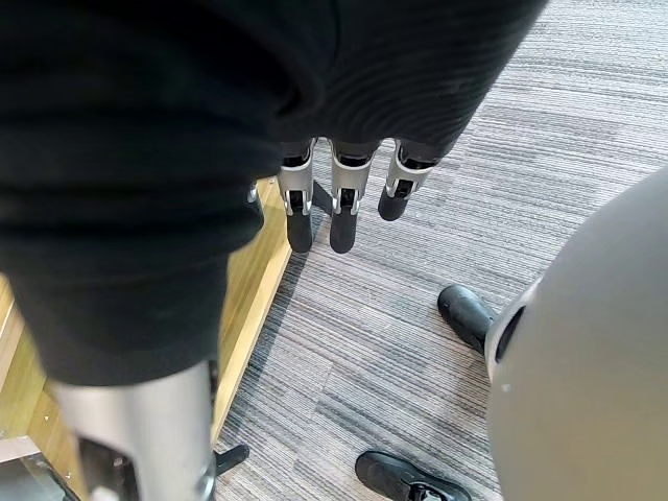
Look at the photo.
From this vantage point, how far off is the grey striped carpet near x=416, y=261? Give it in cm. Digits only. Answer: 57.0
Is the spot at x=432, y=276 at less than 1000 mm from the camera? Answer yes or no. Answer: Yes.
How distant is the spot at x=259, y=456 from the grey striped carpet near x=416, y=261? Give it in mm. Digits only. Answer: 491
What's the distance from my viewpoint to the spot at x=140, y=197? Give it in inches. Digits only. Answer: 1.6
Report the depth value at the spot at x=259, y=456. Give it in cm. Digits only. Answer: 62.7
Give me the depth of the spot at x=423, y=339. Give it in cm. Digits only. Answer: 54.6
